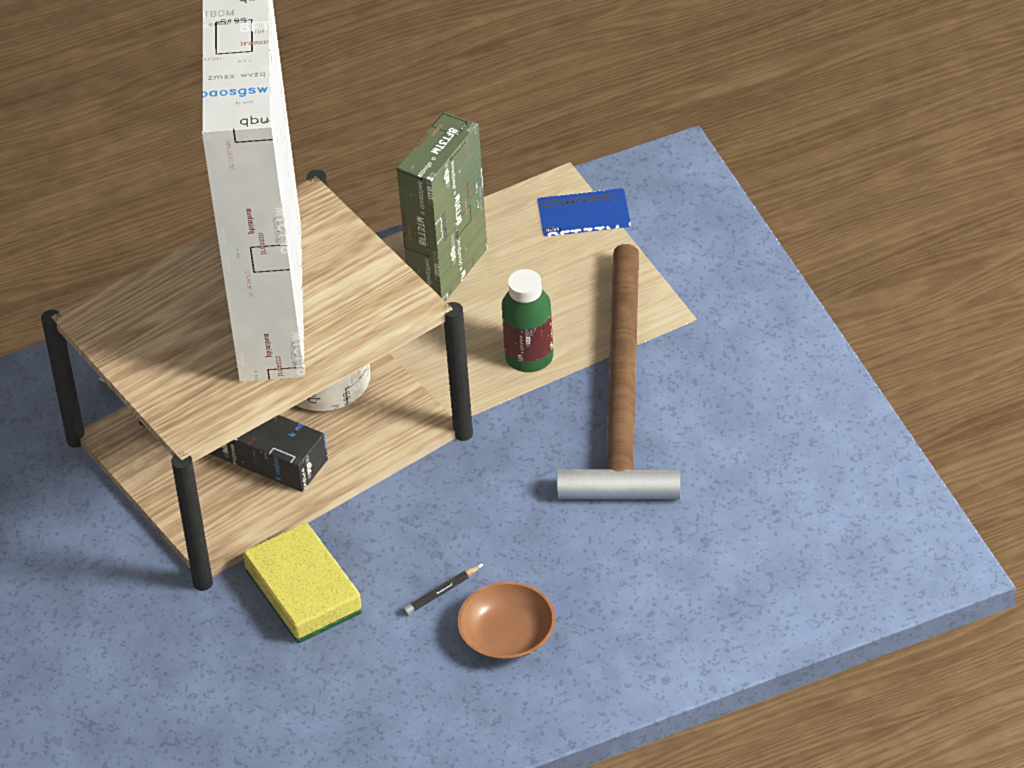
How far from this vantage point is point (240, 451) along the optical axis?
10.574 ft

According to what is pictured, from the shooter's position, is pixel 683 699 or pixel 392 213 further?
pixel 392 213

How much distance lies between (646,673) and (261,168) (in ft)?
1.833

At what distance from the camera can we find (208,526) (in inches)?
125.79

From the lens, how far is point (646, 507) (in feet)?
10.499

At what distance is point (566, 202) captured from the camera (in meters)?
3.467

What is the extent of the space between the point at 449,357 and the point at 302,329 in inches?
5.67

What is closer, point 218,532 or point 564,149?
point 218,532

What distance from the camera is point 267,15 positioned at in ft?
9.744

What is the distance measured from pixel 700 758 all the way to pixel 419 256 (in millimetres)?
811

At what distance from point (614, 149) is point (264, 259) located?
1.600m

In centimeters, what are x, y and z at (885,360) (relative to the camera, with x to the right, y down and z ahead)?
(45.0, -2.8, 427.2)

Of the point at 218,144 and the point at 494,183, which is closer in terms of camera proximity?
the point at 218,144

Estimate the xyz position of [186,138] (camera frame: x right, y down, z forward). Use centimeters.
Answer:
(-42.1, -31.8, 459.2)

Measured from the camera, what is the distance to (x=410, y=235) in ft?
10.932

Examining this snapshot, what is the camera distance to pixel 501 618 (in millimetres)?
3116

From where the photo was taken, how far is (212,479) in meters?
3.233
